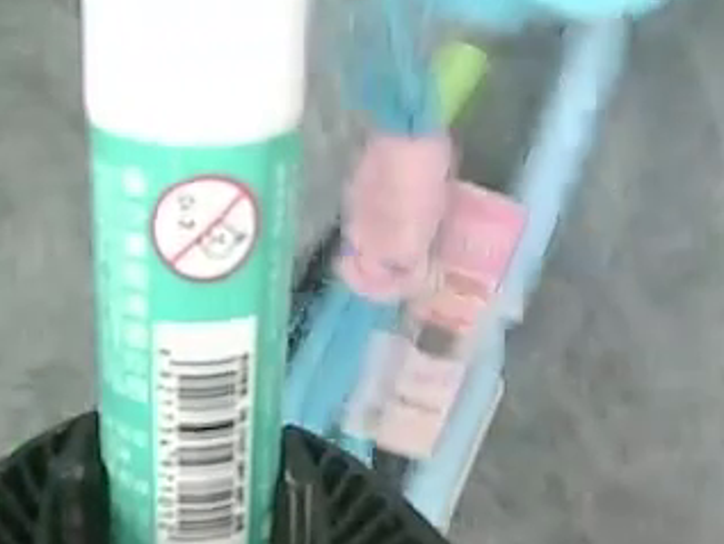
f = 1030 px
The distance from the point at (672, 229) to the glue stick at (192, 200) is 182 mm.
From the lens, the point at (220, 186) is about 91 mm away.
The glue stick at (192, 200) and the point at (492, 266) differ in depth, and the closer of them is the glue stick at (192, 200).
The point at (665, 172) is at a depth of 248 mm.
distance from the point at (665, 172) to the point at (437, 257) is roughly 62 mm
The point at (437, 257) lies at roughly 223 mm from the camera.
The point at (672, 229) sits 251 mm from the camera.
